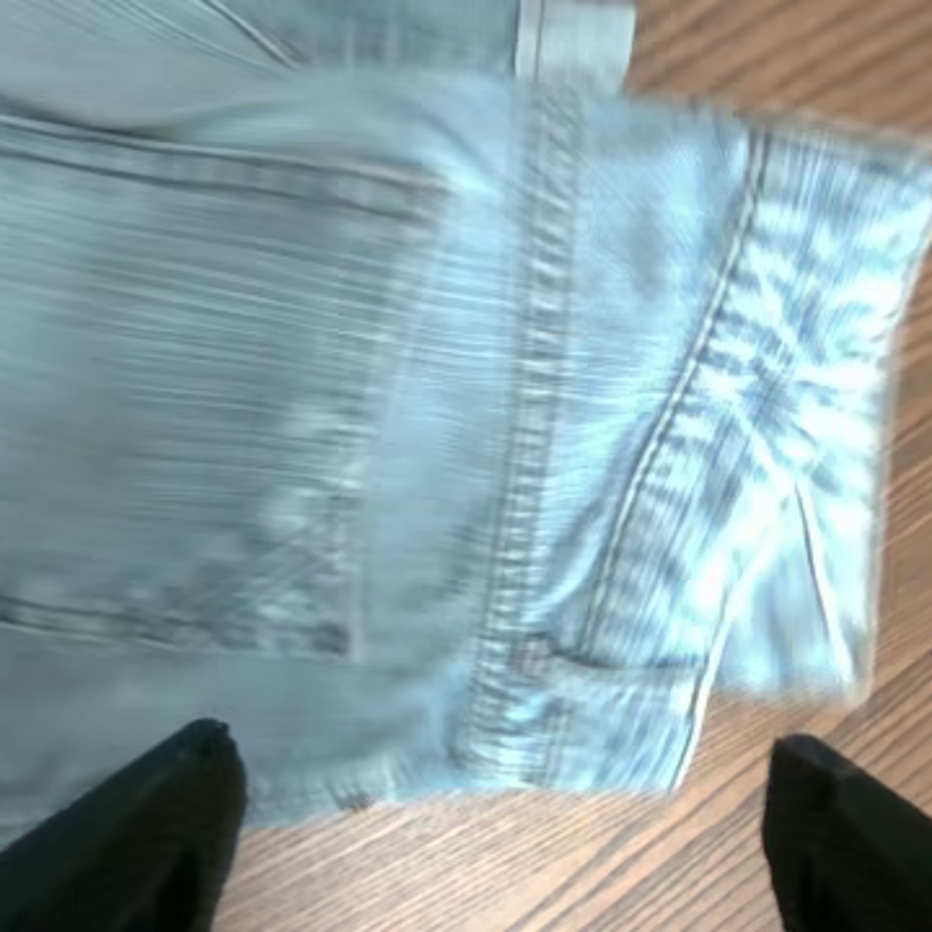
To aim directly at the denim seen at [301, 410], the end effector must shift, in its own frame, down.
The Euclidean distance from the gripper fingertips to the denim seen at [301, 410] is 0.174 m.
